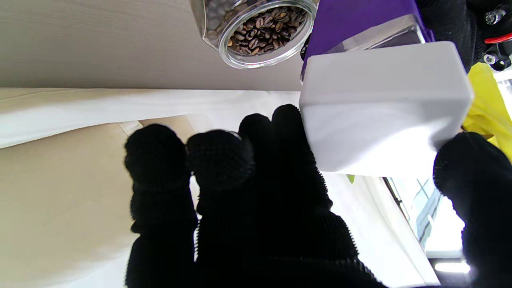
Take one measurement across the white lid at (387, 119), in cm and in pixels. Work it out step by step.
Real span ≈ 6.2 cm
Edge pixels: (381, 48), (393, 176)
Span in the image = sqrt((393 - 381)^2 + (176 - 48)^2) = 129 px
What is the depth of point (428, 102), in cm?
8.1
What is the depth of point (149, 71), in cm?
37.8
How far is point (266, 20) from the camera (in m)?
0.19
